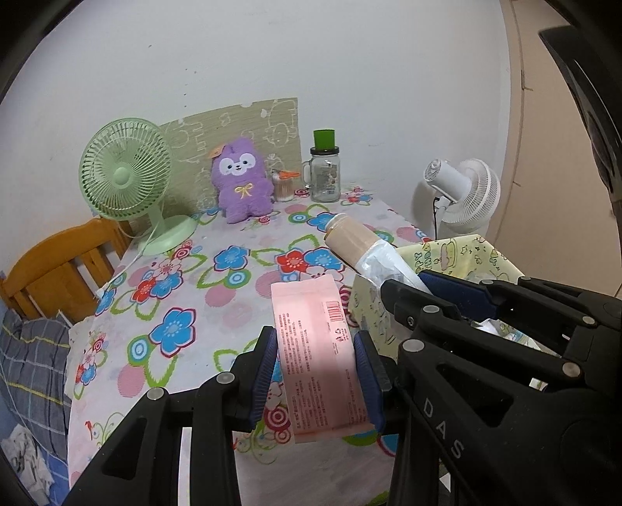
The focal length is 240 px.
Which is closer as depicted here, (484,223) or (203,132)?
(203,132)

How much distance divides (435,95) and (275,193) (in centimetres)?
68.4

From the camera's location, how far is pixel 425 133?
0.692m

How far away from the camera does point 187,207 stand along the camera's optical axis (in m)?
0.615

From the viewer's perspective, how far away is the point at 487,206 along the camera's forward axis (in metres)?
0.590

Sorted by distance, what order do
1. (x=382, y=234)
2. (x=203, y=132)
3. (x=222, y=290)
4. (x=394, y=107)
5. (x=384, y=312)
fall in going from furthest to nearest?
(x=394, y=107), (x=203, y=132), (x=382, y=234), (x=222, y=290), (x=384, y=312)

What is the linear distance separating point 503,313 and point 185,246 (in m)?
0.559

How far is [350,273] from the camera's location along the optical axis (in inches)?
15.00

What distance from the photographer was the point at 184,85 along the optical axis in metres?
0.407

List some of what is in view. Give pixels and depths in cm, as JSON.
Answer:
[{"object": "flowered tablecloth", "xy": [233, 280], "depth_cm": 38.6}, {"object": "white fan", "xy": [462, 194], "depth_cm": 66.5}, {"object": "small cotton-swab container", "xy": [282, 187], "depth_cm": 59.9}, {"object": "green cap", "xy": [324, 139], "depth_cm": 50.9}, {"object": "pink flat packet", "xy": [317, 357], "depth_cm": 11.4}, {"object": "purple plush toy", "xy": [241, 178], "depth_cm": 51.8}]

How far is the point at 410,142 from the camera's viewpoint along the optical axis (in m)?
0.702

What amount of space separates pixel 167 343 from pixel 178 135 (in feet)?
1.733

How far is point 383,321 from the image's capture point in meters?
0.196

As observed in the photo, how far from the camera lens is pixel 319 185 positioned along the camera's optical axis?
1.884ft

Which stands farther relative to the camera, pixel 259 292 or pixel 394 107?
pixel 394 107

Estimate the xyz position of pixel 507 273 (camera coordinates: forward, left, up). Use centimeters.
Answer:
(22.8, -24.4, -0.2)

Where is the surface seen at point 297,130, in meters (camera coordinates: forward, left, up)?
(0.593, 0.044, 0.400)

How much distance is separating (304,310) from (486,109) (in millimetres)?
1190
